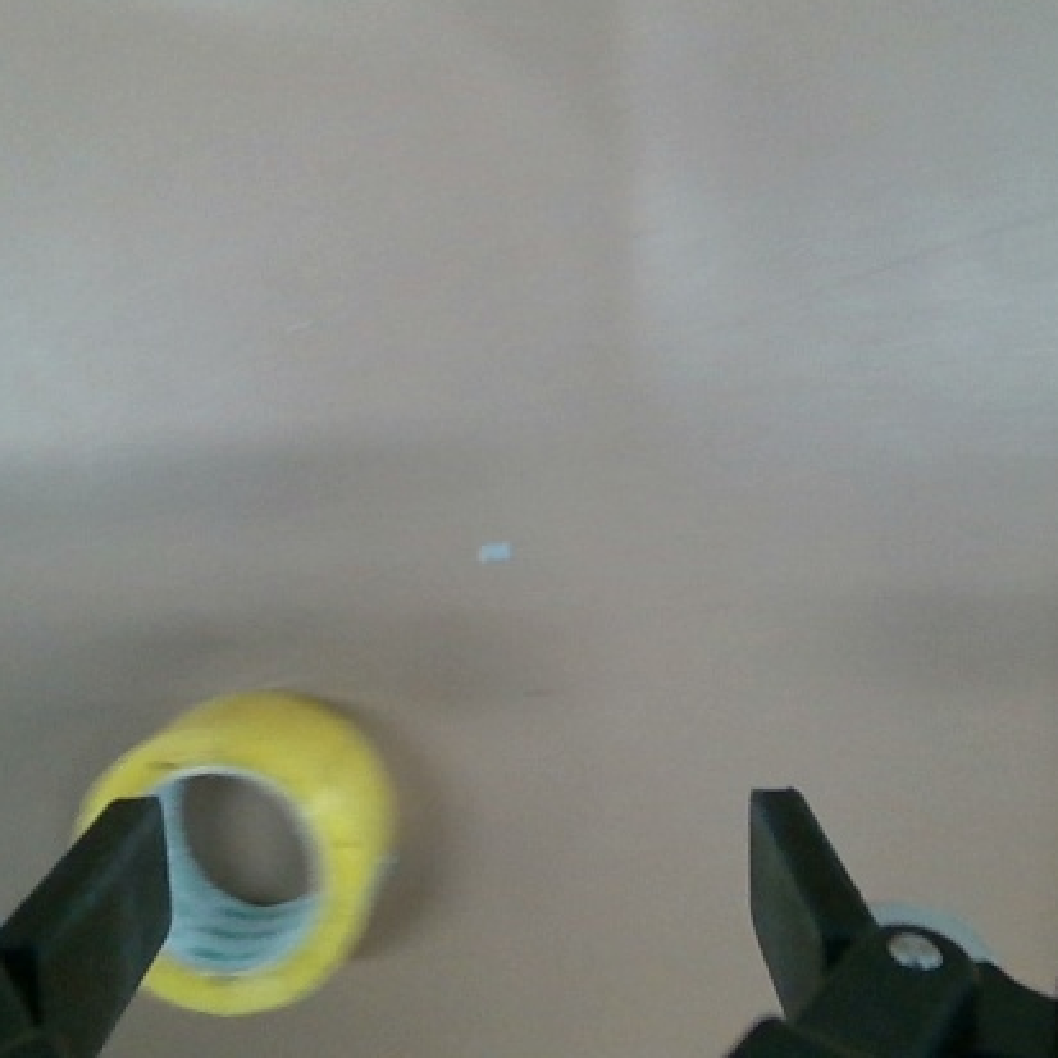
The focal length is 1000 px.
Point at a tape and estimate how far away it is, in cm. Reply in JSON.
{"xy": [234, 956], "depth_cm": 36.6}
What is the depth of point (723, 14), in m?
0.390
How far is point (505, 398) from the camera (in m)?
0.402
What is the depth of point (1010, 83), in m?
0.382
